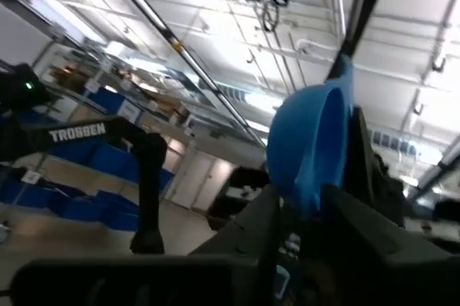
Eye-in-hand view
- How should the TCP move, along its own three axes, to reach the blue bowl located at (302, 194) (m)?
= right: 0.001, up: 0.005 and back: 0.007
